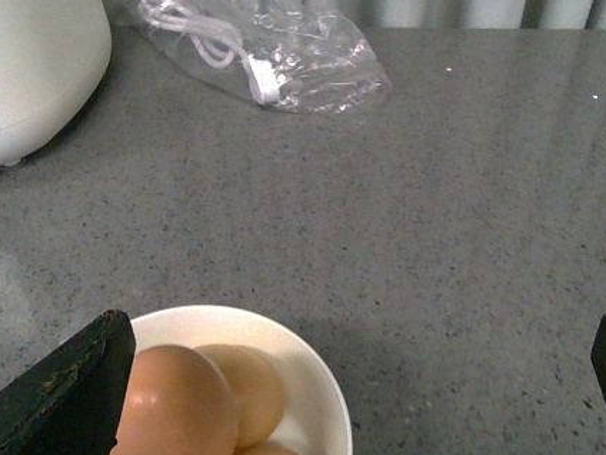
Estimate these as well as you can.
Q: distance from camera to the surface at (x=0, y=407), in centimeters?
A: 7.6 cm.
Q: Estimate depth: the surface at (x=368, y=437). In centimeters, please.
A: 24.9 cm.
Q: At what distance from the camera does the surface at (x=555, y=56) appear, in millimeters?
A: 505 mm.
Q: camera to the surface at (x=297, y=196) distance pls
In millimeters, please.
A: 368 mm.
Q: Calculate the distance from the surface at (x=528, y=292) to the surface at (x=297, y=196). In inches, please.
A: 5.9 in.
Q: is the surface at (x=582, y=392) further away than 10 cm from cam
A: Yes.
